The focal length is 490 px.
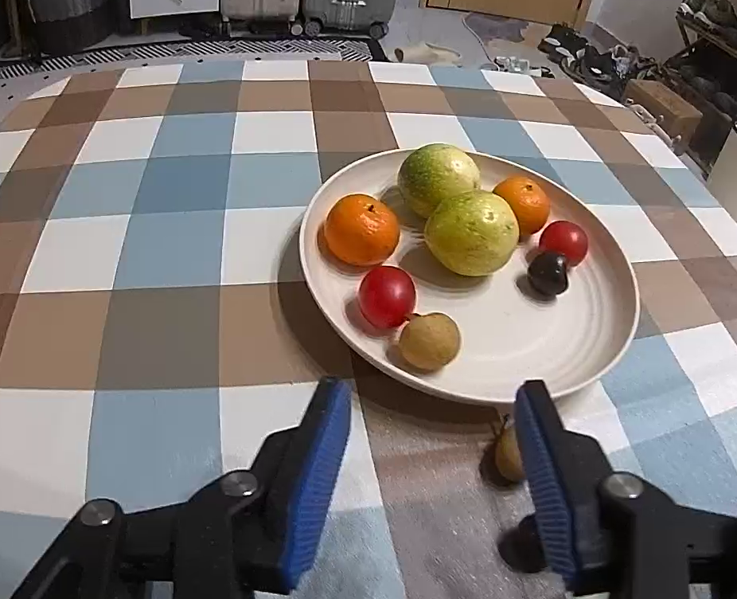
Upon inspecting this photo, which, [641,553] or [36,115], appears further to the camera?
[36,115]

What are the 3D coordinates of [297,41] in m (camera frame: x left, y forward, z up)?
(0.298, 1.679, 0.972)

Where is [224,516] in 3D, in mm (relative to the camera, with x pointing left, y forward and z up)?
(24, 73, -36)

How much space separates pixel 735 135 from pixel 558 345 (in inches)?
48.65

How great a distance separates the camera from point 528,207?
297 mm

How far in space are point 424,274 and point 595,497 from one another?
0.221m

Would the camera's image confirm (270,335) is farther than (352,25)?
No

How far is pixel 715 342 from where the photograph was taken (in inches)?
10.89

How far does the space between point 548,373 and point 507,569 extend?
107 millimetres

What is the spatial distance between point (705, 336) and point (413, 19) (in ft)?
7.066

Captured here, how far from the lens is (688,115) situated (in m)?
1.261

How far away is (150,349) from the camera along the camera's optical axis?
0.236 metres

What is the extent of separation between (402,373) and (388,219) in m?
0.096

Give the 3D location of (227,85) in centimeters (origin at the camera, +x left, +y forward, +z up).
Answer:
(14.0, 42.4, 20.0)

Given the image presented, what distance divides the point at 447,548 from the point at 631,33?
2.597 meters

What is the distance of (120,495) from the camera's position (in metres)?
0.185

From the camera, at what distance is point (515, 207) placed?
299 millimetres

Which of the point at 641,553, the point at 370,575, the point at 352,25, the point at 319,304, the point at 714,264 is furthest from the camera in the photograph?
the point at 352,25

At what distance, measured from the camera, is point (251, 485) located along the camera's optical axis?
8.1 cm

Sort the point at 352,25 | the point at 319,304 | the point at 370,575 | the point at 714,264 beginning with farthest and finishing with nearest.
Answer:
the point at 352,25 > the point at 714,264 > the point at 319,304 > the point at 370,575

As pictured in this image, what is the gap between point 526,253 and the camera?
307mm

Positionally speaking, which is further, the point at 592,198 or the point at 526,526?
the point at 592,198

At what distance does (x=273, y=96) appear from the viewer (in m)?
0.416
